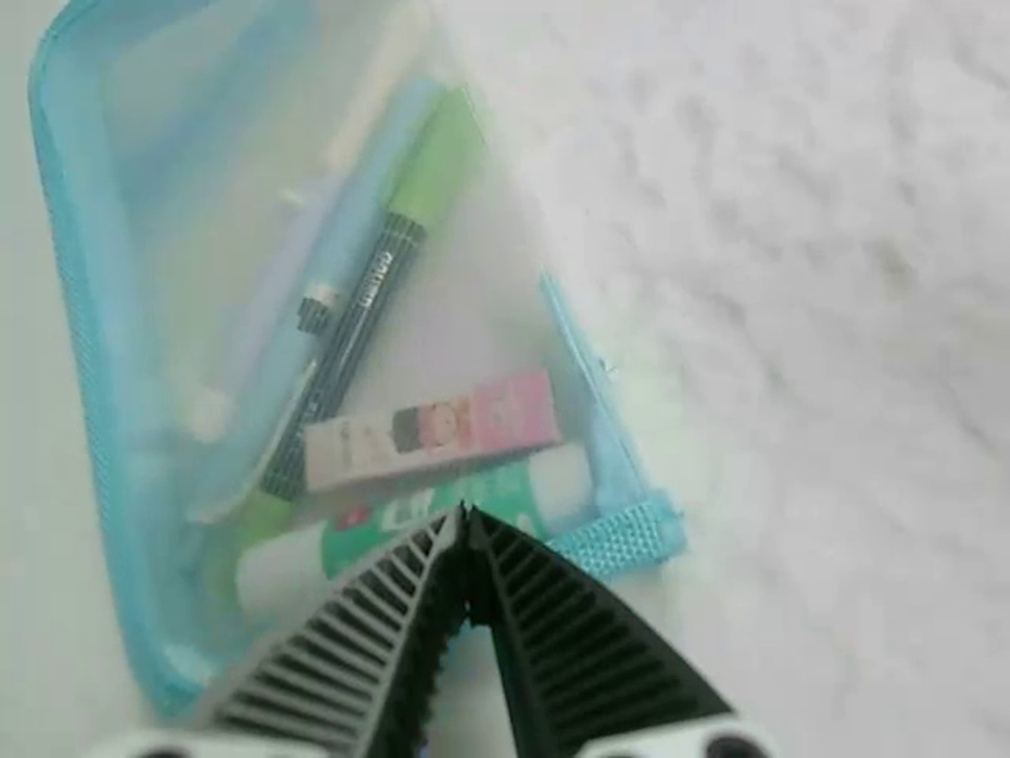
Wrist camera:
| the pink eraser at column 507, row 417 distance from the green-and-white glue stick at column 542, row 493 | 1 in |
